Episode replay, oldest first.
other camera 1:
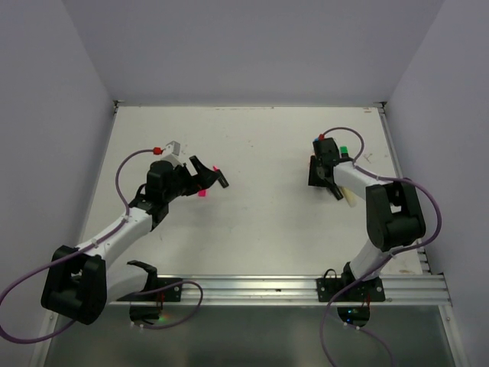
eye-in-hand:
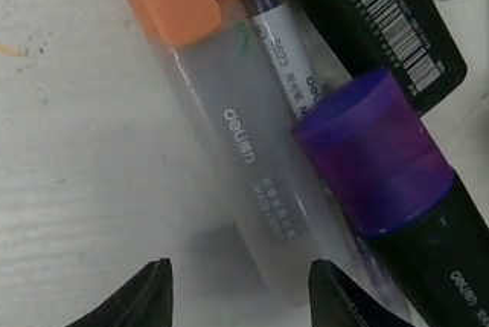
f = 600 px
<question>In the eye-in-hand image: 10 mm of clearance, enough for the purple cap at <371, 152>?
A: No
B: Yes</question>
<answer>A</answer>
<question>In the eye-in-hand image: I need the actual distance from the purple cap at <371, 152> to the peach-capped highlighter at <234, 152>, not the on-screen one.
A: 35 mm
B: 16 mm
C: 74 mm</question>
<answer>A</answer>
